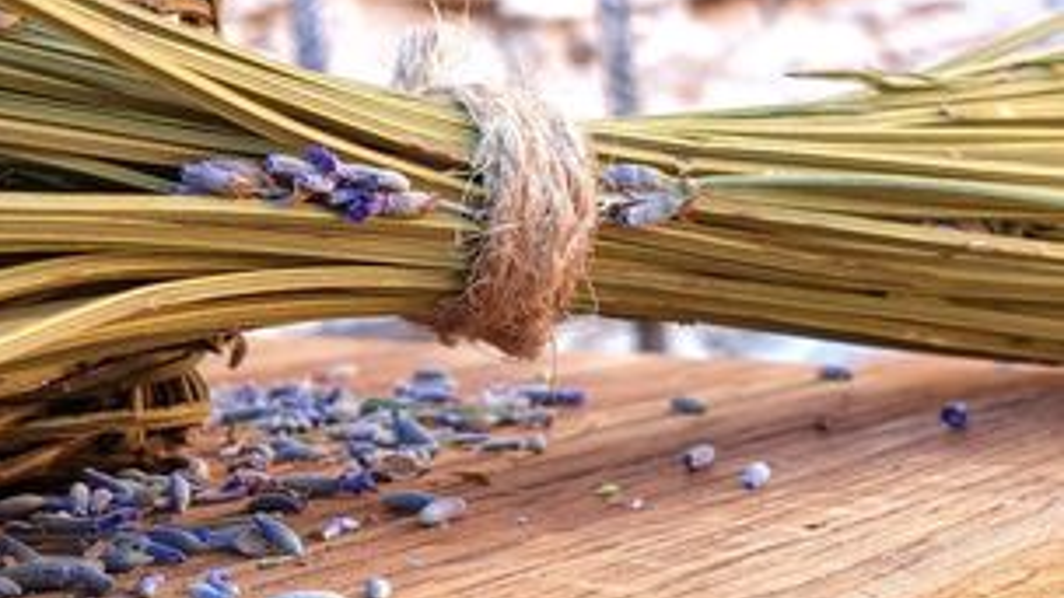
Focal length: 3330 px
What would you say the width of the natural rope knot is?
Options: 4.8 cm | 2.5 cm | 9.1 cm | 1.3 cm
1.3 cm
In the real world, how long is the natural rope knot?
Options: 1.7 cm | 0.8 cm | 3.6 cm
3.6 cm
